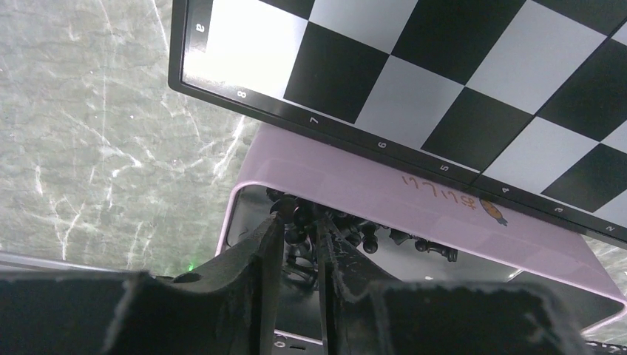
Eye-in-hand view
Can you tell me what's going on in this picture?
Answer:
A black gripper reaches into a pink container holding dark chess pieces, with a black and white chessboard lying partly over it on a gray marbled surface.
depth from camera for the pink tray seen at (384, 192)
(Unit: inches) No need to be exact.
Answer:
Around 5 inches.
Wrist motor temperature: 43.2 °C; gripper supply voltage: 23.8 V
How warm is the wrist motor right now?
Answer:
The wrist motor is at 43.2 °C.
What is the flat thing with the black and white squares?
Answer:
A chessboard.
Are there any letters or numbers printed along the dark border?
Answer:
Yes, there are.
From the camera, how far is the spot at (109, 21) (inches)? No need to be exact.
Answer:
Around 5 inches.
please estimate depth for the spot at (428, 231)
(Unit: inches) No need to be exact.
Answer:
Around 5 inches.
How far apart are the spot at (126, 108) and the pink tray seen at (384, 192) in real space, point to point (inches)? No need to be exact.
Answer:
Around 5 inches.
